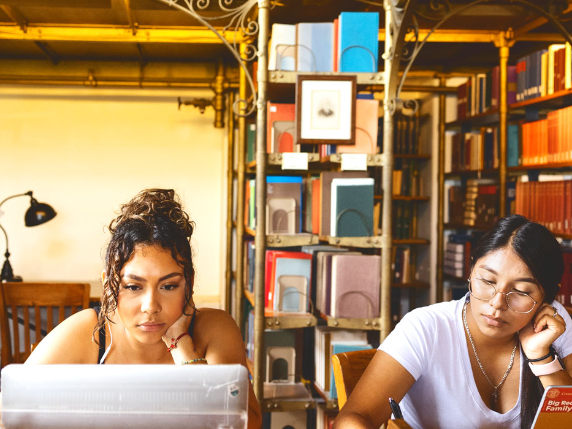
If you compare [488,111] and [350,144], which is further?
[488,111]

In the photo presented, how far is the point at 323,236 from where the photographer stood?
293 centimetres

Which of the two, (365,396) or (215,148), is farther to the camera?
(215,148)

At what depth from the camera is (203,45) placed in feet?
15.6

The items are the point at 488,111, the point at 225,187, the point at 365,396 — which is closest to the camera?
the point at 365,396

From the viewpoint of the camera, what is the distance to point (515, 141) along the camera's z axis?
13.8ft

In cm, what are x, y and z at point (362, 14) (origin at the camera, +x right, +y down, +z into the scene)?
(34, -88, 291)

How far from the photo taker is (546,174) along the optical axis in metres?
3.91

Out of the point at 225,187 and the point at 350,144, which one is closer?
the point at 350,144

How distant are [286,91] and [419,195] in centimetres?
246

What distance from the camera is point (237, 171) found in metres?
4.70

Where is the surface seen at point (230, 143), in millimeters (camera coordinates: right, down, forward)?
(-425, -554, 5148)

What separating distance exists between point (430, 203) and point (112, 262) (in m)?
4.03

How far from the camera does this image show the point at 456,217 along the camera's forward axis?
4.96 metres

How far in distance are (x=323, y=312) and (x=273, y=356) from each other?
35 centimetres

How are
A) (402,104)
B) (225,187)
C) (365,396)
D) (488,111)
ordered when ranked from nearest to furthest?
1. (365,396)
2. (402,104)
3. (488,111)
4. (225,187)

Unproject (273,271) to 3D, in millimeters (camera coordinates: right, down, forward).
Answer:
(-57, 260, 2974)

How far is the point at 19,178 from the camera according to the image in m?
5.20

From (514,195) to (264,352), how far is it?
205cm

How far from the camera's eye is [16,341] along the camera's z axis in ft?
11.6

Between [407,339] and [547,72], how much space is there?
8.87ft

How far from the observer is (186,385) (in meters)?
0.91

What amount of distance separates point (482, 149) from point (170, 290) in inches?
140
